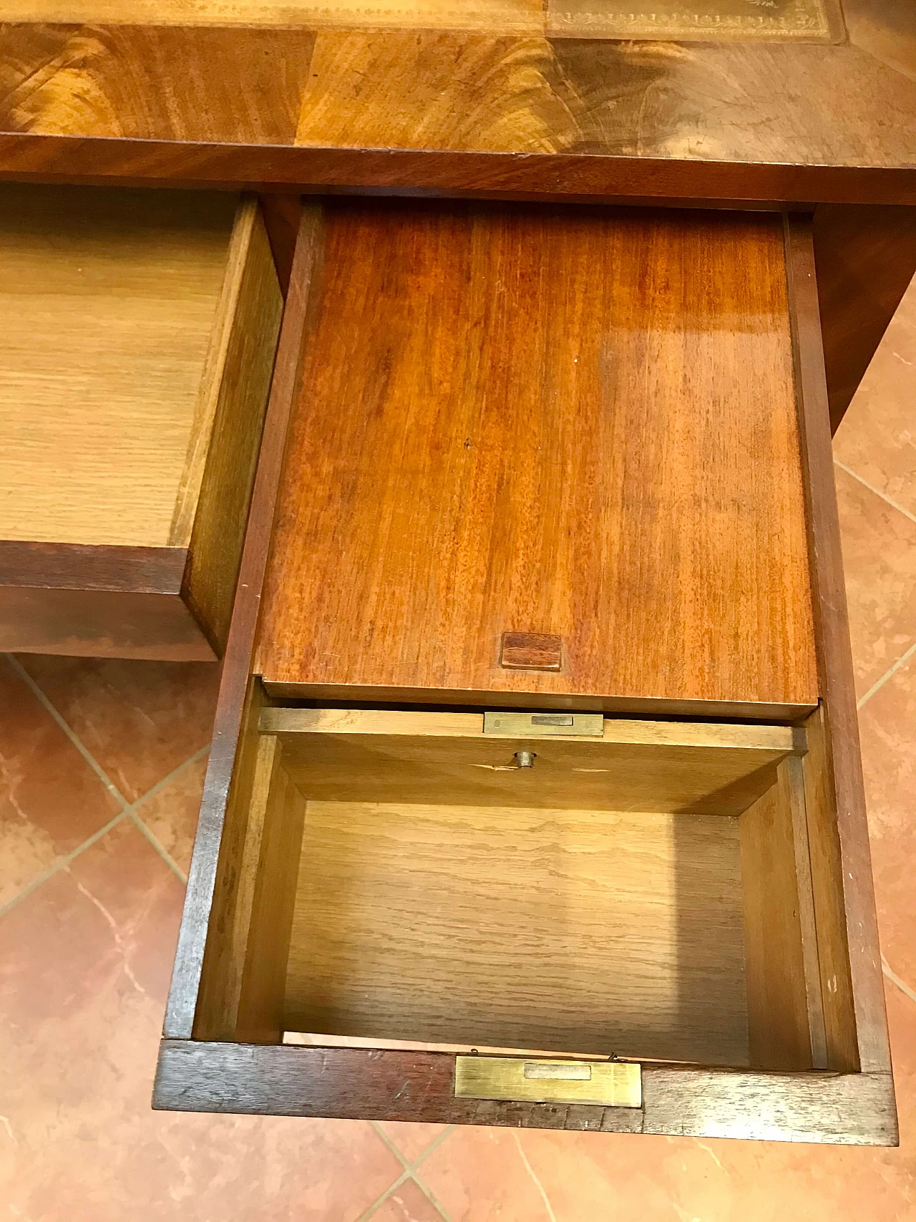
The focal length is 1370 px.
does the brass lock plate at column 547, row 1080 sit closer to the lens than the point at column 6, row 293 does
Return a boolean.
=> True
Find the depth of the point at column 468, row 350.
=> Roughly 66.8 cm.
How far is the point at column 597, row 1026 from where the picture was taken?
=> Roughly 71.9 cm.
Check whether the distance from the camera to the point at column 821, row 549 exceeds 50 cm. Return a boolean.
=> True
Any idea how far the point at column 821, row 549 is from the brass lock plate at column 547, row 1080?
=> Roughly 26.3 cm.
